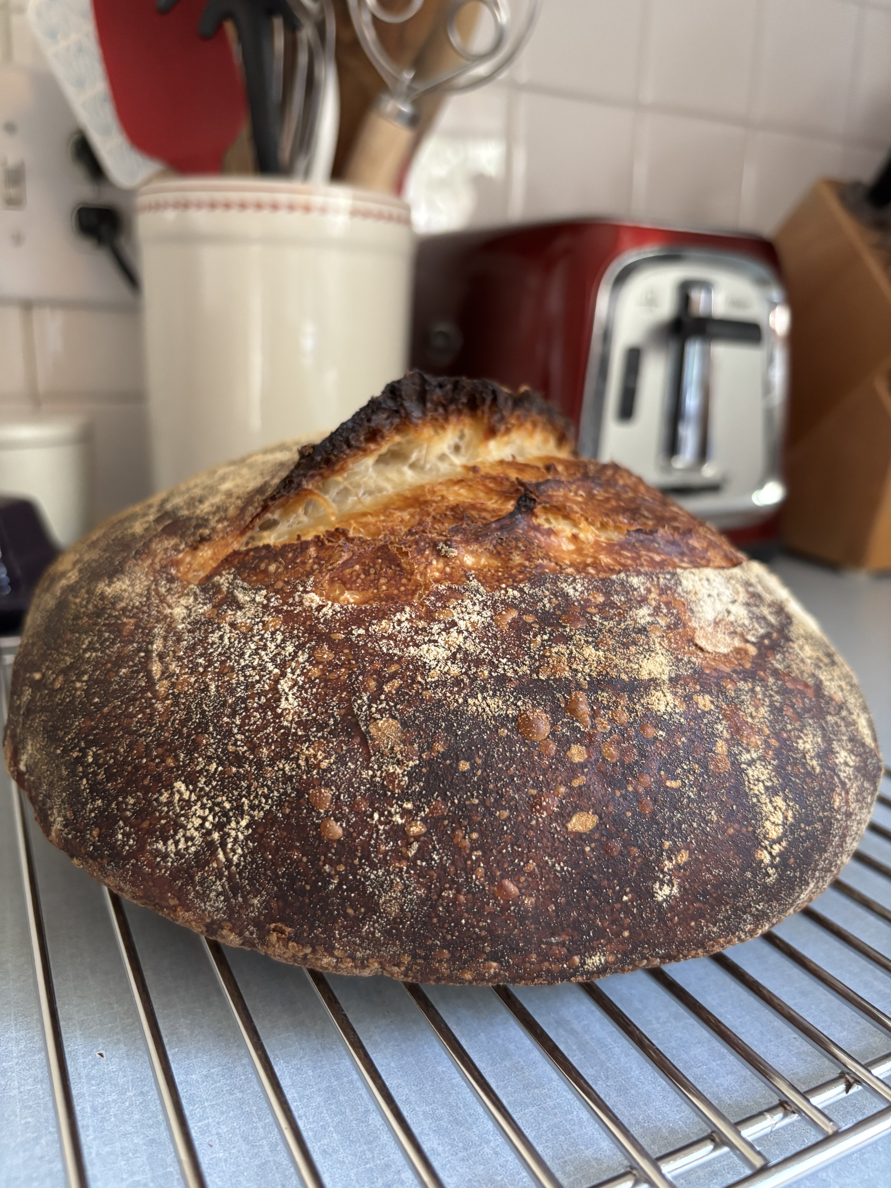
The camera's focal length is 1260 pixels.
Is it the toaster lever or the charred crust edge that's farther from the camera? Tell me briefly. The toaster lever is the farther one.
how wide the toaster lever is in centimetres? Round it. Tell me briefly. Just about 4 cm.
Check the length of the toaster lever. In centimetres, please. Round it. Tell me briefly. Roughly 10 cm.
